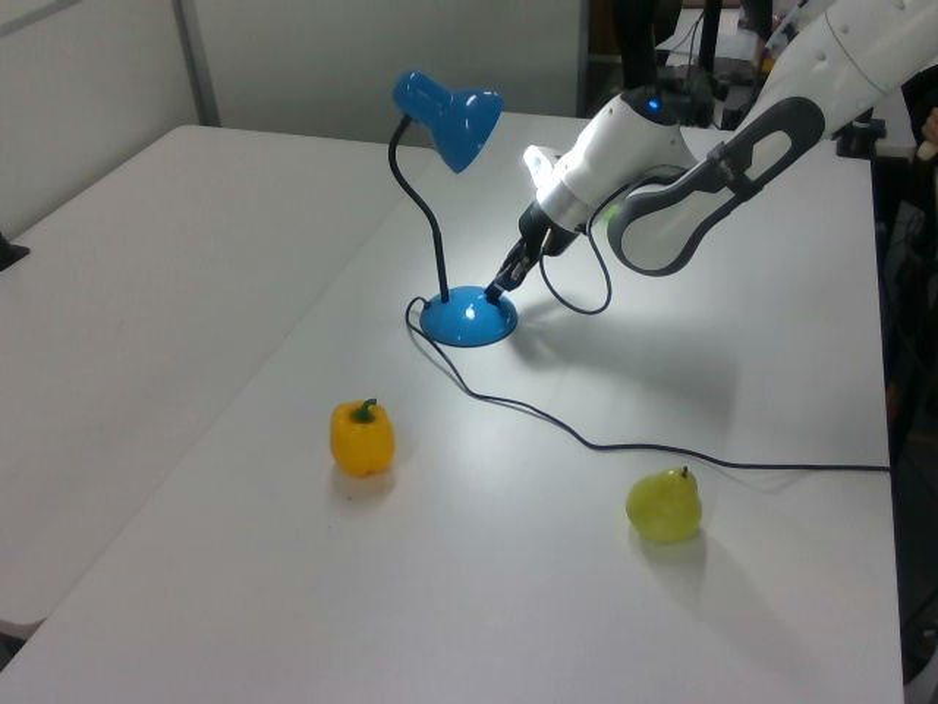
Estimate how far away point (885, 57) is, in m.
0.866
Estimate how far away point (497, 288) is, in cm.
123.5
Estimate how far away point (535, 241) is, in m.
1.141
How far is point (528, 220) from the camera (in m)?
1.141
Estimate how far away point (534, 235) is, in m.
1.137
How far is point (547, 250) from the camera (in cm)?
114.6
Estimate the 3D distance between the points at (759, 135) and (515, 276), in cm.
36.5
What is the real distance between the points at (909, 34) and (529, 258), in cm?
49.4
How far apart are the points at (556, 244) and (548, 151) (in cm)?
11.9
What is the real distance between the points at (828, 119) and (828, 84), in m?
0.035
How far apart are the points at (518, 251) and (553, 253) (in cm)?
5.2
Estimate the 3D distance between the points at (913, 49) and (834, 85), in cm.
7.5
